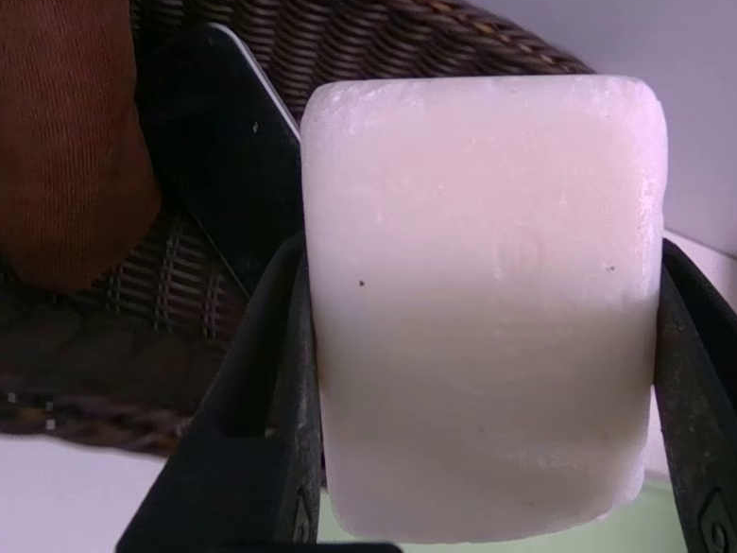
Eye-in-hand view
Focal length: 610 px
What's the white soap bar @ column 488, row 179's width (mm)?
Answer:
The white soap bar @ column 488, row 179 is roughly 56 mm across.
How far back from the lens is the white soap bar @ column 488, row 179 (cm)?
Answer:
Along the camera's viewing axis, the white soap bar @ column 488, row 179 is 9.4 cm out.
